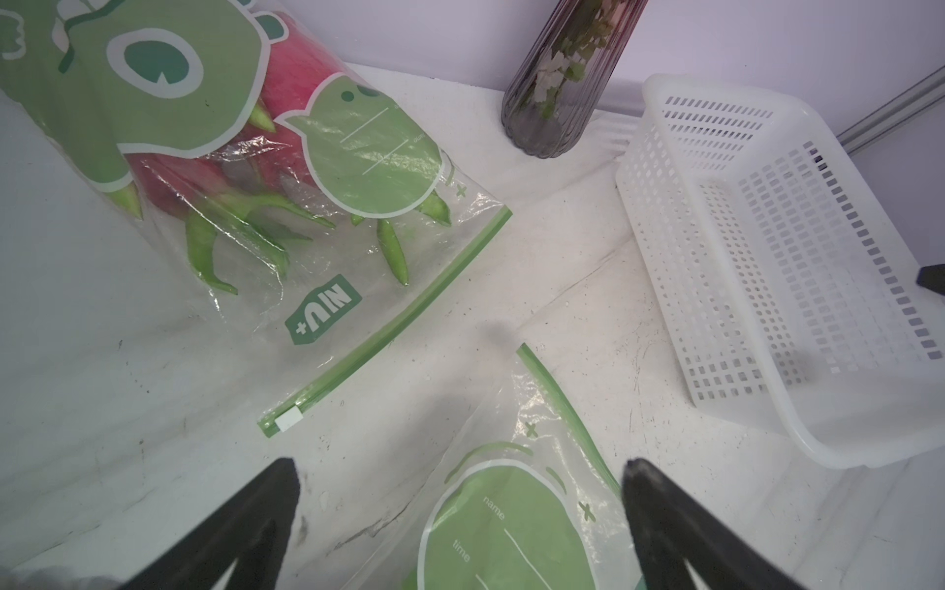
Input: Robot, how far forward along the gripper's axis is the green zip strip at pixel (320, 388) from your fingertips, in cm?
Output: Estimated 11 centimeters.
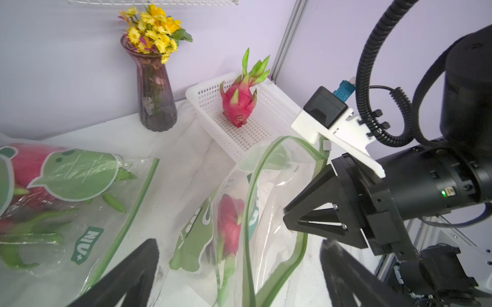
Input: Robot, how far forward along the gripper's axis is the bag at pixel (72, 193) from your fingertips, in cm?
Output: Estimated 18 centimeters.
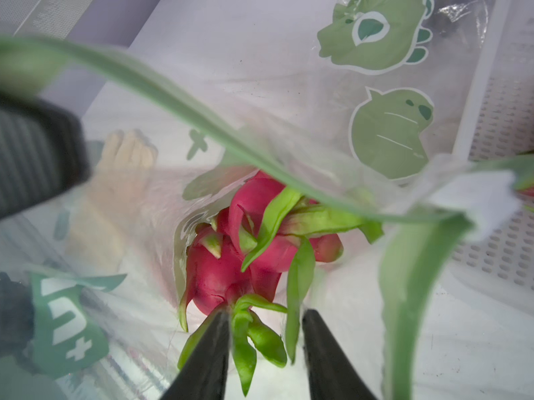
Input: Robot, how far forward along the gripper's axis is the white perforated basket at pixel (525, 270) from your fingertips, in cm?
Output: Estimated 14 centimeters.
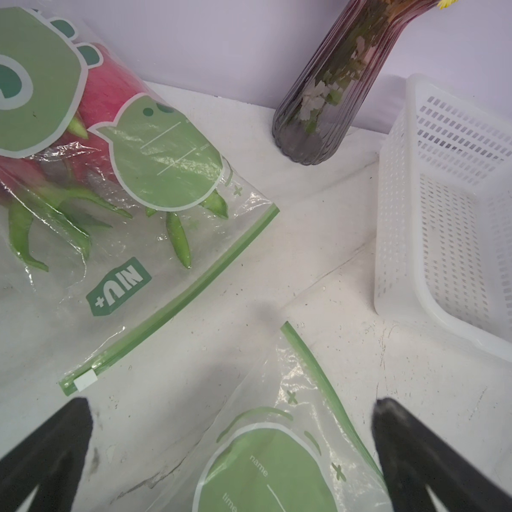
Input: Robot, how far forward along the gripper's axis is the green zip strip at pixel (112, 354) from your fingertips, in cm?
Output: Estimated 10 centimeters.
